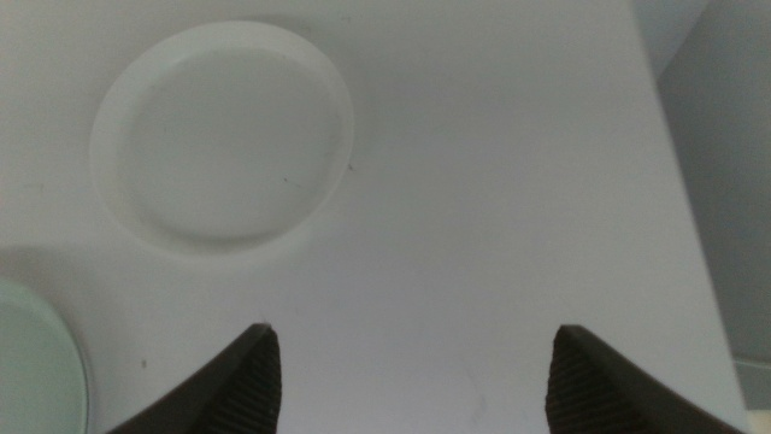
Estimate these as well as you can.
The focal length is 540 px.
To line up with the white bowl at (x=223, y=135), the gripper must shift left.
With the gripper as reference, the green bowl at (x=36, y=362) sits to the left.
The gripper, to aim squarely at the green bowl at (x=36, y=362), must move in the image down.
For the fingertips to be even with the white bowl at (x=223, y=135), the arm must advance 30.1 centimeters.
